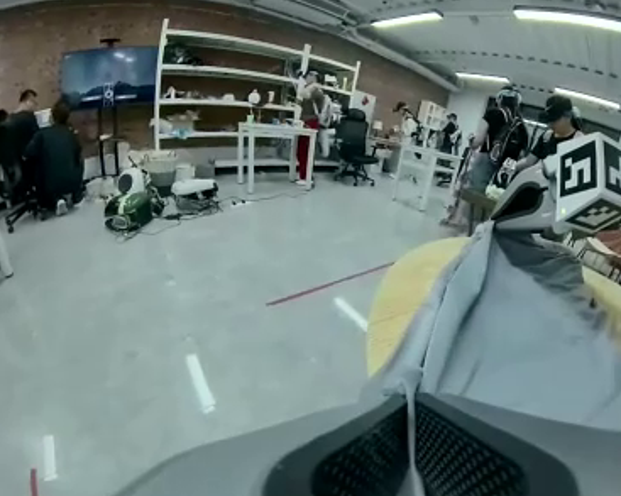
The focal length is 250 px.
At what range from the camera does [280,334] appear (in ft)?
3.895

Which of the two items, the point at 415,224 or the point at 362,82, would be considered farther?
the point at 362,82

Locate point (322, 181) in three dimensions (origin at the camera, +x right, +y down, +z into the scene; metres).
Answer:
(0.153, -1.002, 3.940)

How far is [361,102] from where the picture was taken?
4.383 metres

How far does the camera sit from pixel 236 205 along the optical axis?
2.703 metres

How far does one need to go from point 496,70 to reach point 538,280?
5.964m

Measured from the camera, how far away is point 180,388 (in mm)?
924

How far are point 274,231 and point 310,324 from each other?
113.4 cm

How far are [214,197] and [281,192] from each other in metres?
0.881

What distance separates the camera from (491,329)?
0.187 metres

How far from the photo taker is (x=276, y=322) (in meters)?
1.259

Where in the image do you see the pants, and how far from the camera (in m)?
(528, 337), 0.173 m

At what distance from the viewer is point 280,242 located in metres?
2.032

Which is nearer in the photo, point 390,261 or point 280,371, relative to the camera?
point 280,371

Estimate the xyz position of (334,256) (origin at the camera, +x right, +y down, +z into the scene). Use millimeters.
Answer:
(168, 60, 1881)

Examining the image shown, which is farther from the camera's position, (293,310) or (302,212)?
(302,212)

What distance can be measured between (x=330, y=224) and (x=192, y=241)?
116.6 centimetres

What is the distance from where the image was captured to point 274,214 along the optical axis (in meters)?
2.570
